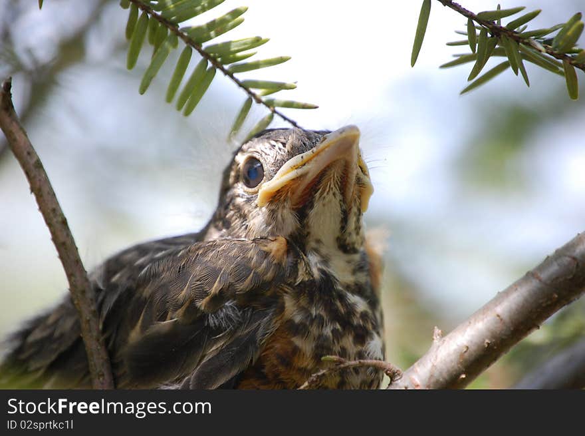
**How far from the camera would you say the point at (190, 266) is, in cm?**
29.0 centimeters.

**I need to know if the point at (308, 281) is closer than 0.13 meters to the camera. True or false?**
False.

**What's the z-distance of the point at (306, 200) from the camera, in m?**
0.296 meters.

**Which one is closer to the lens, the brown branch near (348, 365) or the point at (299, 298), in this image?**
The brown branch near (348, 365).

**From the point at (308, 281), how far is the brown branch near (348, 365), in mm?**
62 millimeters.

